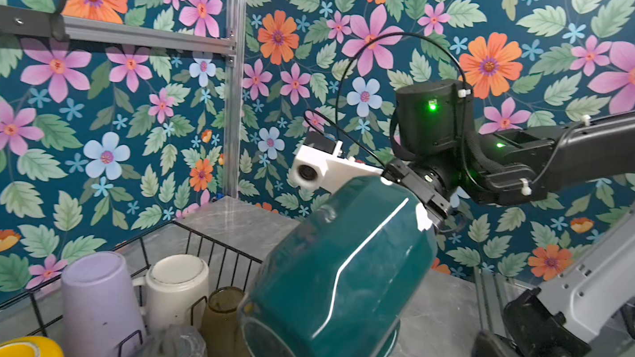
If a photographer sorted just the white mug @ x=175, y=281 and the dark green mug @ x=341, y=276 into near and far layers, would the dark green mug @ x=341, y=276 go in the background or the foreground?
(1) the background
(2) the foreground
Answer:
2
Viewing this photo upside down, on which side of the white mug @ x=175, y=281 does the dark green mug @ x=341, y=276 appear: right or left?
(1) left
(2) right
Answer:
1
